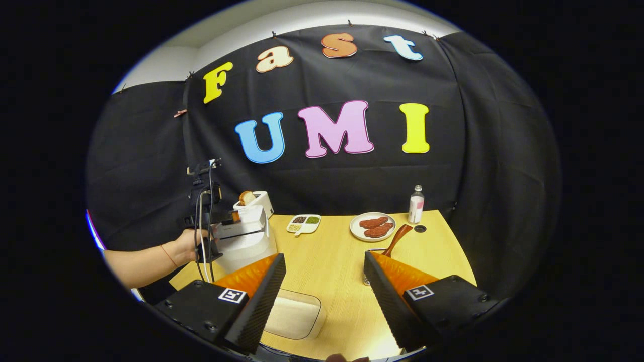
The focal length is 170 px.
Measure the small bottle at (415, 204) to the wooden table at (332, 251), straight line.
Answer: The distance is about 403 millimeters.
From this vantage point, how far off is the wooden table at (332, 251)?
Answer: That's 579 millimeters.
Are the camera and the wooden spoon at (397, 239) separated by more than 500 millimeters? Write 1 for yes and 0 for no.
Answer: 0
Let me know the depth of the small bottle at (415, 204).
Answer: 590 millimeters from the camera.
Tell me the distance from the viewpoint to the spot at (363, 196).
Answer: About 895 millimeters from the camera.
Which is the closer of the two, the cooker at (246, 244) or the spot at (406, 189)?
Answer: It looks like the cooker at (246, 244) is nearer.
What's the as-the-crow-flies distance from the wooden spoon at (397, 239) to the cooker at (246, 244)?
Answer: They're about 425 millimeters apart.
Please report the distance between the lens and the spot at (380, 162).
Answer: Roughly 804 millimeters from the viewpoint.
